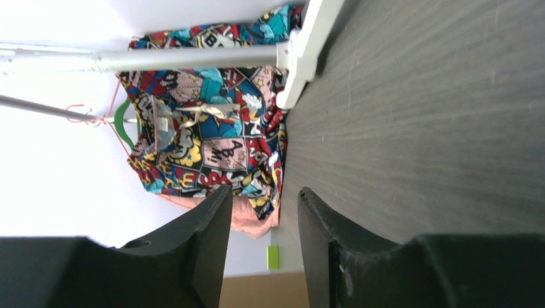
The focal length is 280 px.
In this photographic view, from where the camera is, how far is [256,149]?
669mm

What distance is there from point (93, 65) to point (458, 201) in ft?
1.23

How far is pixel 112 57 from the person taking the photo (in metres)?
0.32

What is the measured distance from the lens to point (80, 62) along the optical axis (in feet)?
1.05

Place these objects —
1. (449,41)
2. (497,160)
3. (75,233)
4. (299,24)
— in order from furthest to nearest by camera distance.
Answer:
(75,233), (299,24), (449,41), (497,160)

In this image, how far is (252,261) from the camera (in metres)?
0.91

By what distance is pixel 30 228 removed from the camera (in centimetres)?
80.2

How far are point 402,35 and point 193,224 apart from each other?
16.3 cm

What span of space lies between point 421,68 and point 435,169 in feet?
0.18

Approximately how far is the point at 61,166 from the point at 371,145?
35.90 inches

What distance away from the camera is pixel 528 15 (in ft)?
0.32

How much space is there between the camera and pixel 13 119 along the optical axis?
2.559ft

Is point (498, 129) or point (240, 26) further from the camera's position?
point (240, 26)

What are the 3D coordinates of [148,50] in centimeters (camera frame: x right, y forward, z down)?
(-14.5, 32.6, -12.1)

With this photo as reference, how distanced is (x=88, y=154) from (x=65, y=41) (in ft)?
1.01

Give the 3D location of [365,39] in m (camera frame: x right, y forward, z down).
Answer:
(0.074, 0.224, -0.091)

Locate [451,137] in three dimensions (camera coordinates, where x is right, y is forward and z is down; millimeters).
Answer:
(82, 129, -8)

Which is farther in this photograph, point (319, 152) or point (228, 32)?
point (228, 32)

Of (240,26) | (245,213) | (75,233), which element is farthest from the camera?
(75,233)

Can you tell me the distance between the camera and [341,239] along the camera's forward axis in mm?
75

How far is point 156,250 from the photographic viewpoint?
0.06 m

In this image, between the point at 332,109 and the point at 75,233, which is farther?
the point at 75,233

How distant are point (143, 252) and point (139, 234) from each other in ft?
2.96
